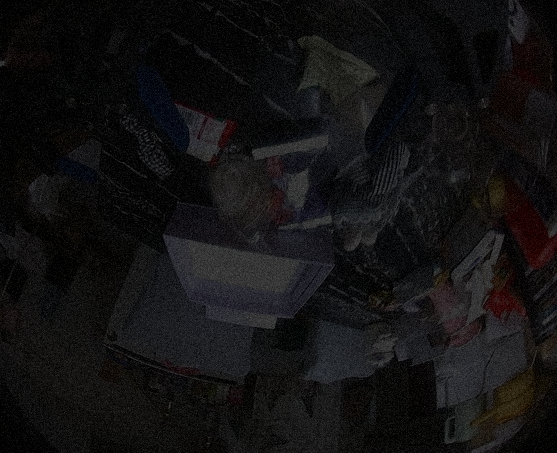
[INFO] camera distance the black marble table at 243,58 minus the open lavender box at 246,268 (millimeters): -231
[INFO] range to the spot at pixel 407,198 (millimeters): 250
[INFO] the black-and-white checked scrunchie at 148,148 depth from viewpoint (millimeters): 188
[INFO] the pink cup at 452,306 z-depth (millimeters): 286
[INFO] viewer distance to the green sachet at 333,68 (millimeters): 143
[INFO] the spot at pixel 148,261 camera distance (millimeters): 1475
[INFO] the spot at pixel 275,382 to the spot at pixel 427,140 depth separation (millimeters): 1802
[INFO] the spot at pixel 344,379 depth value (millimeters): 1617
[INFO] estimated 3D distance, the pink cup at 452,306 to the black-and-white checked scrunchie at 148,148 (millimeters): 541
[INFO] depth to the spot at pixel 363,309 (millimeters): 532
